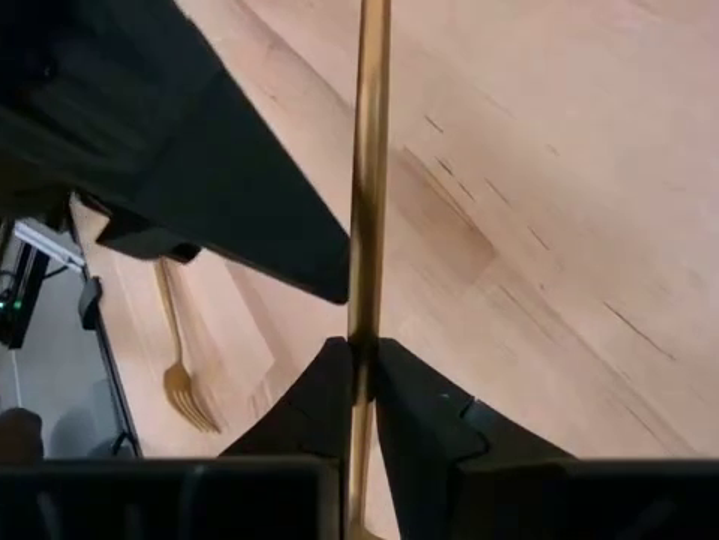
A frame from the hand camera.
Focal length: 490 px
how much do i slide the jaws over and up or down so they're lined up on the metal fork
I need it in meters. Round it.
0.12 meters left / 0.14 meters down

Checking: how far is the metal fork from my camera right now? I need it in meters. Round it.
0.36 meters

